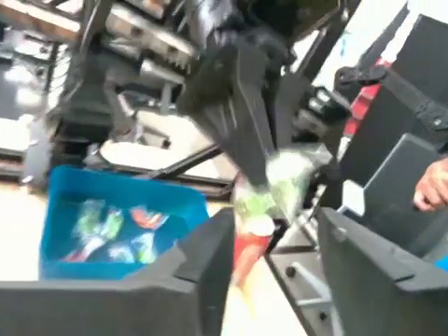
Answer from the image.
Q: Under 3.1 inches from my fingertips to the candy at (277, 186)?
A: Yes
